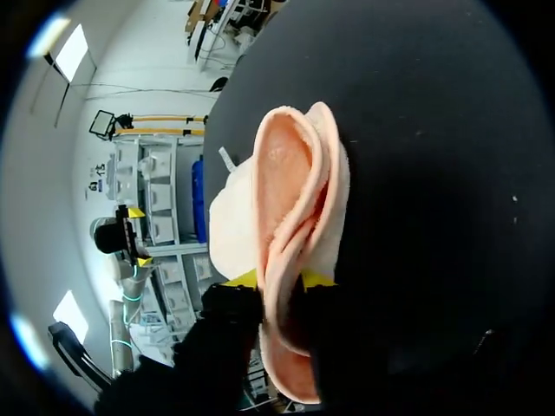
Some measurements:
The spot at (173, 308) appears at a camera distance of 1.71 m.
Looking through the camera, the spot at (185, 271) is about 1.84 m away.
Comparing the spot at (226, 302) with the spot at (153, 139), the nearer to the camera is the spot at (226, 302).
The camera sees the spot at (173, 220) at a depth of 1.71 m.
